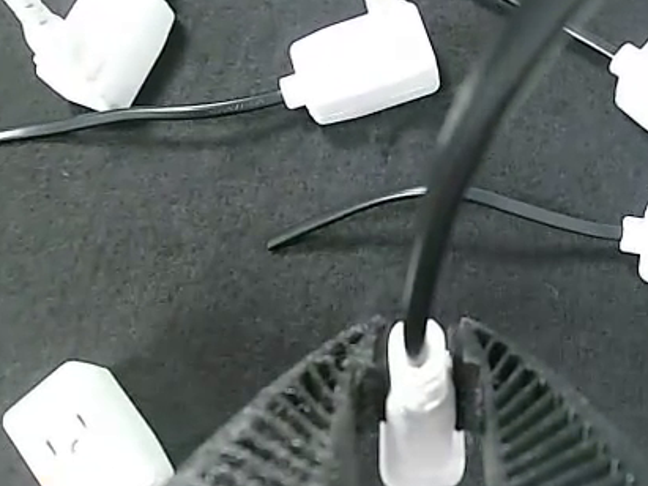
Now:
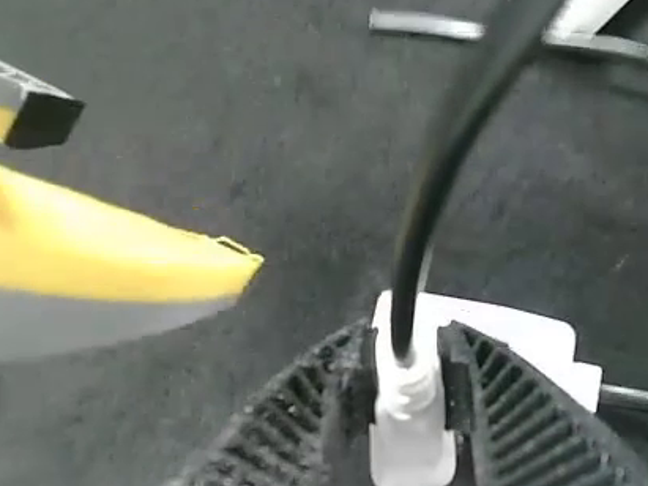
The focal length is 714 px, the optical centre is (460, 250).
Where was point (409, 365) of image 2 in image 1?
moved
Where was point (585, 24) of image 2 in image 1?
[117, 101]
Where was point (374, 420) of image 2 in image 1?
moved
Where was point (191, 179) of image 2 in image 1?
out of view
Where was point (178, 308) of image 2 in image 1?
out of view
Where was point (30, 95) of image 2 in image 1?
out of view
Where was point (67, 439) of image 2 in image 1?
out of view
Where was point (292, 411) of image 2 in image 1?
on the gripper
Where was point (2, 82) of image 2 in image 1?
out of view
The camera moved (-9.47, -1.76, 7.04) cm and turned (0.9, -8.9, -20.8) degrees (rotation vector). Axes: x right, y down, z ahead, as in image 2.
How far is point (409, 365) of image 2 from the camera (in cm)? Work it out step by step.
Match in image 1: it moved, so can't triangulate
Depth: about 12.0 cm
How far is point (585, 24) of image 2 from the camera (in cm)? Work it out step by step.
Match in image 1: (117, 101)
Lens distortion: small
With the camera's turn undone = (117, 101) rotated by (-0.9, 8.9, 20.8) degrees = (311, 33)
Disparity in x = 311 - 585 = -274 px
Pixels from centre = 311 - 460 = -149 px
Depth = (focal length * move right - pixels from centre * move ahead) / disparity = (714 * (-9.47) - (-149) * 7.04) / (-274) = (-6761.58 - (-1048.96)) / (-274) = -5712.62 / (-274) = 20.8 cm
